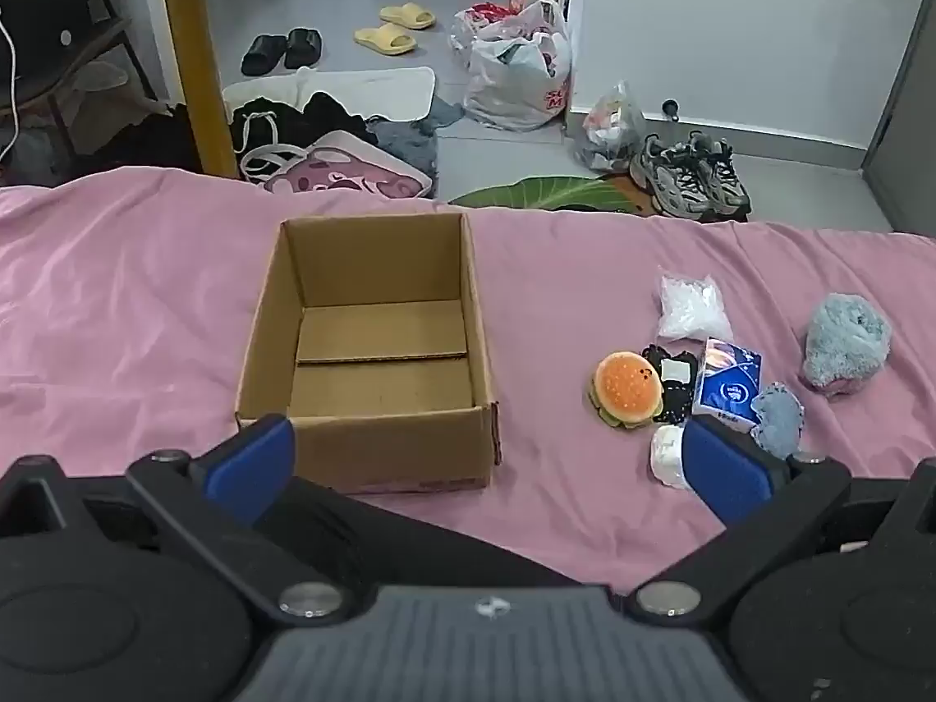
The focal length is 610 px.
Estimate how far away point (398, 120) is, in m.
1.56
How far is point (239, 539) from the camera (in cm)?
7.1
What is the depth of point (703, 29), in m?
1.35
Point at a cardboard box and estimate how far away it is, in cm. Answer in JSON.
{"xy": [366, 337], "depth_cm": 49.4}
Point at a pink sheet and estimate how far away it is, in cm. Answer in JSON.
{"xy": [79, 322], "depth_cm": 48.6}
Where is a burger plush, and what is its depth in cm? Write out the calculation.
Position in the image: (626, 392)
Edge pixels: (599, 364), (652, 418)
Span in pixels = sqrt((652 - 599)^2 + (418 - 364)^2) = 76 px
Real span ≈ 5.7 cm
Depth = focal length * real span / span in pixels = 610 * 5.7 / 76 = 45.8 cm
